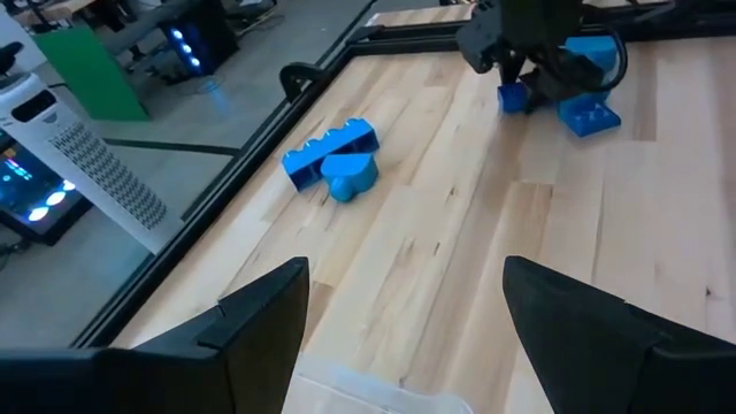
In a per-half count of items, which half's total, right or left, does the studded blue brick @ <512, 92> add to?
right
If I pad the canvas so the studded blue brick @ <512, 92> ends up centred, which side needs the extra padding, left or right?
right
